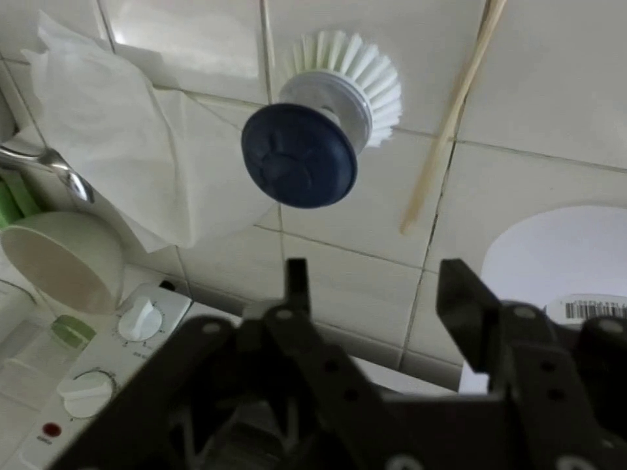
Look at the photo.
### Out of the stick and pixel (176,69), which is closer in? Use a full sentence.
Of the stick and pixel (176,69), the one in front from the camera's view is the stick.

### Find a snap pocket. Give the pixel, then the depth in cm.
I can't see the snap pocket here.

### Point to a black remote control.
No black remote control in view, so I can't say.

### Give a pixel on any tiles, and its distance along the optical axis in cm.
(576,85), 23 cm

